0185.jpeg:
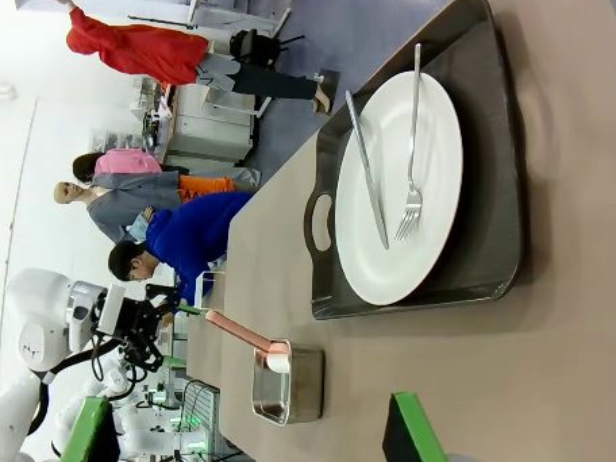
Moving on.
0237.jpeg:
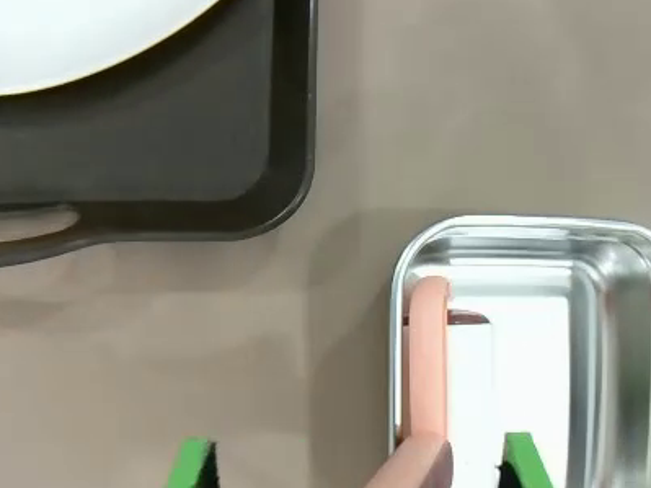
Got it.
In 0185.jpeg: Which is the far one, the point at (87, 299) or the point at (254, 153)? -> The more distant is the point at (254, 153).
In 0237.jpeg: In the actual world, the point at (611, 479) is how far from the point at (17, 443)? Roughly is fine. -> I get 1 foot.
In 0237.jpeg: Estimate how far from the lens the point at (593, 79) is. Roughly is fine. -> I'd say 1 foot.
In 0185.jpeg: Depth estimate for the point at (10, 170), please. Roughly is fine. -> It's 15 feet away.
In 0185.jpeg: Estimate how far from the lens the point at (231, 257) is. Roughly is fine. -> The point at (231, 257) sits about 4 feet away.
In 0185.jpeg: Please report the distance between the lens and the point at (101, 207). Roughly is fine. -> Maybe 11 feet.
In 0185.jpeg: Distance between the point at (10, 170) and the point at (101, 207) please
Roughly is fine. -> I'd say 7 feet.
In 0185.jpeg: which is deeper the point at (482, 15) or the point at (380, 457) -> I think the point at (380, 457).
